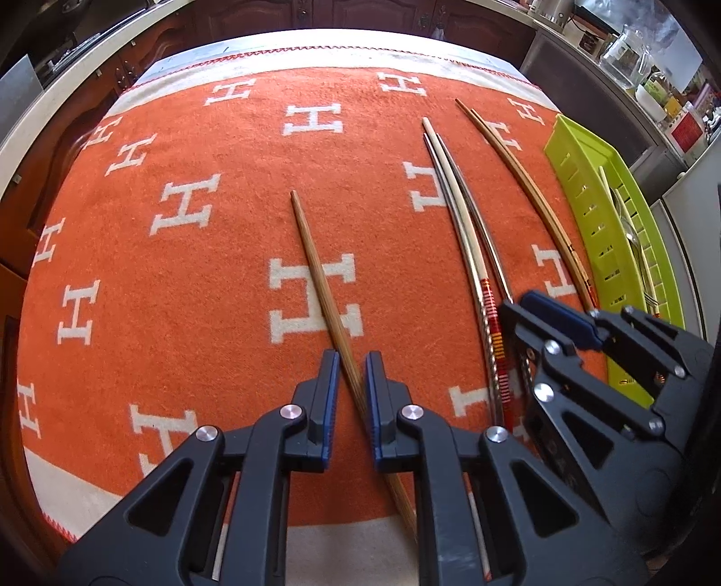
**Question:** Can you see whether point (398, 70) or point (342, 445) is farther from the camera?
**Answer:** Point (398, 70)

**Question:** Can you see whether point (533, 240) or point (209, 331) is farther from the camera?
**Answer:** Point (533, 240)

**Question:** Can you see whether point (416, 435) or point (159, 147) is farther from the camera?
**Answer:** Point (159, 147)

